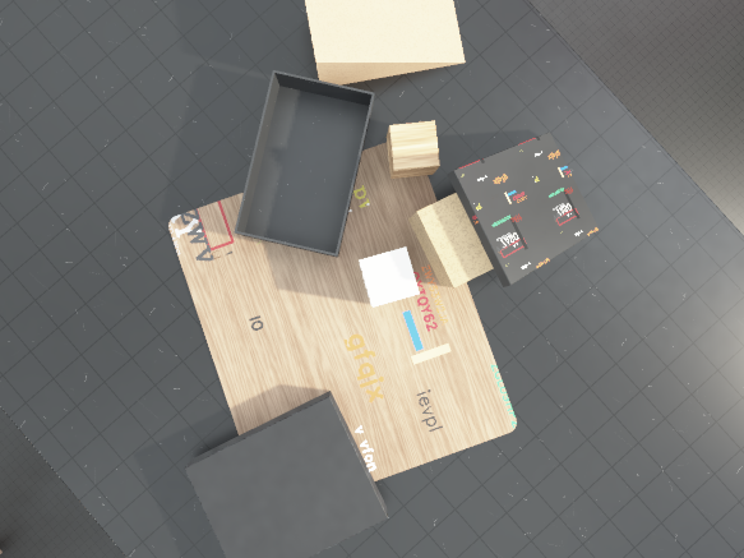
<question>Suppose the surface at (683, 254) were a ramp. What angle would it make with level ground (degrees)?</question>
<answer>0</answer>
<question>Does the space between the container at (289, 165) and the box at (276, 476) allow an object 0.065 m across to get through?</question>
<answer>yes</answer>
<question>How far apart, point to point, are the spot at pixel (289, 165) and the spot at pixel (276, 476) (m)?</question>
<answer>0.324</answer>
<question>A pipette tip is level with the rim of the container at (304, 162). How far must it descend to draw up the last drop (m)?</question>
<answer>0.037</answer>
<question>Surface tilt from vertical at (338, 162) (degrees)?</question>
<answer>90</answer>
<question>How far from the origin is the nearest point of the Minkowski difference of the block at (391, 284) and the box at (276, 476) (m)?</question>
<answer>0.101</answer>
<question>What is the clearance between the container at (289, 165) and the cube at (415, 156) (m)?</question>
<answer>0.022</answer>
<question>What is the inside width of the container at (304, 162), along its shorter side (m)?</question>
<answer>0.102</answer>
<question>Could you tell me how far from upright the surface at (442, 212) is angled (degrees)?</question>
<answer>90</answer>
